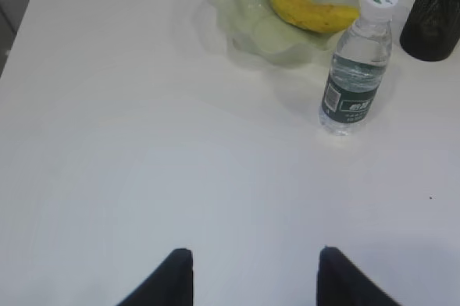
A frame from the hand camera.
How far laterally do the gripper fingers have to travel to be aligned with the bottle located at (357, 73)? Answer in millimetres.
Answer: 112mm to the right
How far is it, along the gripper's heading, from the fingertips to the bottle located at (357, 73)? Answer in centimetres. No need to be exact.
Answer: 32cm
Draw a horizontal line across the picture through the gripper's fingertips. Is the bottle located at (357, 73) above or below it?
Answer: above
